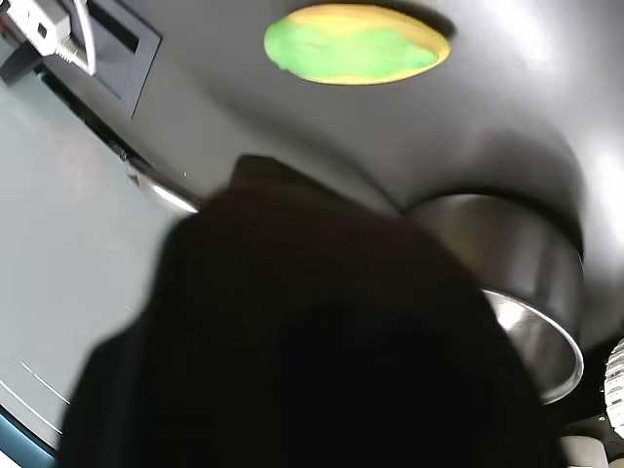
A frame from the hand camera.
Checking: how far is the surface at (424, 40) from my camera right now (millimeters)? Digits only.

208

